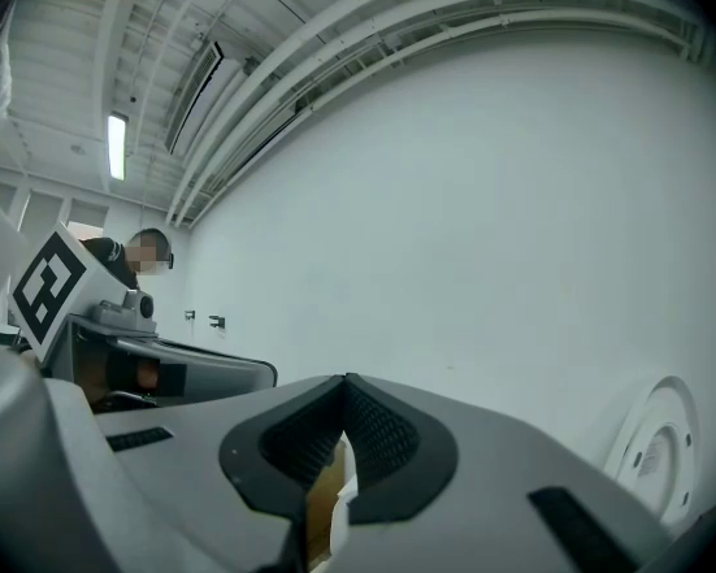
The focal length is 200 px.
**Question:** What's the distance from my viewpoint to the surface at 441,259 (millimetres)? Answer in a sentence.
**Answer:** From the viewpoint of this photo, the surface at 441,259 is 608 millimetres away.

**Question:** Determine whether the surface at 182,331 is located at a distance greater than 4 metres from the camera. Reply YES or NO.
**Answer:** NO.

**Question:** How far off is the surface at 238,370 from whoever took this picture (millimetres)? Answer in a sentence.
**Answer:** The surface at 238,370 lies at roughly 108 millimetres from the camera.

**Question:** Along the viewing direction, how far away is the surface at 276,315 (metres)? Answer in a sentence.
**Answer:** The distance from the camera to the surface at 276,315 is 1.051 metres.

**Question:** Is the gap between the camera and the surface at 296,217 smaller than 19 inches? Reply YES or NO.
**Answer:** NO.

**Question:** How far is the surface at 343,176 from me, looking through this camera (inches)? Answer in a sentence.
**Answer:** Relative to the camera, the surface at 343,176 sits at a depth of 34.8 inches.

